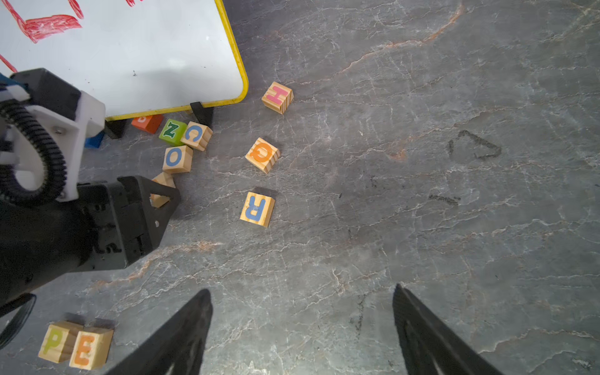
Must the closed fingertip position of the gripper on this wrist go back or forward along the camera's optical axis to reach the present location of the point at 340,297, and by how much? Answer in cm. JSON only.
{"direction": "forward", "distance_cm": 10.9}

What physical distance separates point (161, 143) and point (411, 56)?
1.167 feet

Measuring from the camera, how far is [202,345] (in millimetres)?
88

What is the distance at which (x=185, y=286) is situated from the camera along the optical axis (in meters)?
0.233

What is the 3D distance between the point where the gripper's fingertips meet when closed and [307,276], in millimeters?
125

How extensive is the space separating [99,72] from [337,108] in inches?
11.64

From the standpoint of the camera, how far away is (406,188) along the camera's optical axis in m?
0.223

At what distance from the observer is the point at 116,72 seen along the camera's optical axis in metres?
0.255

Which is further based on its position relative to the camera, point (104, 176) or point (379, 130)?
point (104, 176)

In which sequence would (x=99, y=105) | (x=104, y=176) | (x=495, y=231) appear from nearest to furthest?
(x=99, y=105) < (x=495, y=231) < (x=104, y=176)

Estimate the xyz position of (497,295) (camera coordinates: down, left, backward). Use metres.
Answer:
(0.093, -0.172, -0.184)

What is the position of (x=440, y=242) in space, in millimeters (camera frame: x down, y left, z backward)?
(54, -134, -203)

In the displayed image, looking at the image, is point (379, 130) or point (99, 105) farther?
point (379, 130)

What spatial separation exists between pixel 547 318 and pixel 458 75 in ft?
0.782

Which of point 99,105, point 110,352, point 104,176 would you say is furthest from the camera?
point 104,176

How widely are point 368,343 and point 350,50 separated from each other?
1.053ft

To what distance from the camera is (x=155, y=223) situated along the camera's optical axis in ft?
0.628

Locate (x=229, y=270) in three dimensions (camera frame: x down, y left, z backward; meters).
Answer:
(0.090, 0.079, -0.230)

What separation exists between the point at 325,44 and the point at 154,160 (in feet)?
0.932

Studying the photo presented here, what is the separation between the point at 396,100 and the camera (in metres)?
0.256

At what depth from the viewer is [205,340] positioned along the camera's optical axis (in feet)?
0.301

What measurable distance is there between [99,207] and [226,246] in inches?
4.56

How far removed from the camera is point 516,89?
0.235 meters

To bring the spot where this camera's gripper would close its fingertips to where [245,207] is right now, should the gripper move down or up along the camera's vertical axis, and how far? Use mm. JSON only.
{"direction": "up", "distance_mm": 25}

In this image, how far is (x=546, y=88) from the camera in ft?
0.753

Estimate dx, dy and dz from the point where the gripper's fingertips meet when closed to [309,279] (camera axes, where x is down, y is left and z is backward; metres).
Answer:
(0.041, -0.008, -0.118)
